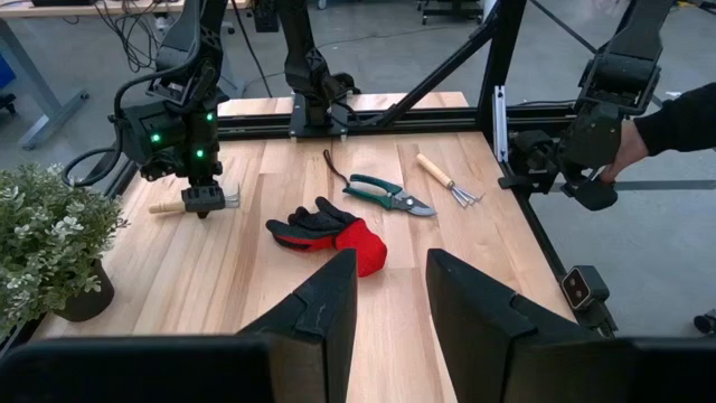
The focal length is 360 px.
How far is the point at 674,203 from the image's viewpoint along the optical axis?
1847 millimetres

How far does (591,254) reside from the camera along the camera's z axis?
161.3cm

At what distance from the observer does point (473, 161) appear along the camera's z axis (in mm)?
731

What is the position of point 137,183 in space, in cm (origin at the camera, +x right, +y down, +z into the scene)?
(-43.1, -4.2, 69.3)

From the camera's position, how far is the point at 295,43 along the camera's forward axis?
0.641m

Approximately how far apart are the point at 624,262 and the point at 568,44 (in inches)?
105.75

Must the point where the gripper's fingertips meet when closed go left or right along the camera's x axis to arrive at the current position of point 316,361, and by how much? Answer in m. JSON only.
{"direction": "left", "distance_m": 0.017}

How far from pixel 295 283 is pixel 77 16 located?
2.094 m

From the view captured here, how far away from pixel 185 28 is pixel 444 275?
52.4 cm

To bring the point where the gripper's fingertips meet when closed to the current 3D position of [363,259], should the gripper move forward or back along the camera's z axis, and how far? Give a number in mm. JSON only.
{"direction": "forward", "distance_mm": 399}

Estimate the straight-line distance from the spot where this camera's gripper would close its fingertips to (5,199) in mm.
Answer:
439

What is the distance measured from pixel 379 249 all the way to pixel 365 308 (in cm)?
8.4

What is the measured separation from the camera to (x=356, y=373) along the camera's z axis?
1.430ft

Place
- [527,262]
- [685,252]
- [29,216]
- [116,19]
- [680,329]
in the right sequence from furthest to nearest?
[116,19] → [685,252] → [680,329] → [527,262] → [29,216]

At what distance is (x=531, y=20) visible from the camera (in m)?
3.902

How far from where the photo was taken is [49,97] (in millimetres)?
2445

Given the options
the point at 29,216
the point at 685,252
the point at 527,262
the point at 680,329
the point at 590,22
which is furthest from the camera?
the point at 590,22

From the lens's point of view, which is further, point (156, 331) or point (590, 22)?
point (590, 22)

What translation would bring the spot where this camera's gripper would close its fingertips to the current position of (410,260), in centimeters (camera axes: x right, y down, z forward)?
(6.5, 6.5, 44.6)

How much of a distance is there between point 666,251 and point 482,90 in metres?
1.496

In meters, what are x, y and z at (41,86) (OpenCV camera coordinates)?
(-2.129, -0.789, 2.393)

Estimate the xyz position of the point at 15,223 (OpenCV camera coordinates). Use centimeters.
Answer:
(-35.3, 1.9, 36.6)

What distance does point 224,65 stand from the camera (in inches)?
106.59

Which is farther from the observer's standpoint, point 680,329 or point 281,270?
point 680,329

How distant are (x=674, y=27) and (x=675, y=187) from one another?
2.864 metres

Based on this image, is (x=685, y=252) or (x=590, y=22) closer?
(x=685, y=252)

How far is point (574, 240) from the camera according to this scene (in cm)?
167.4
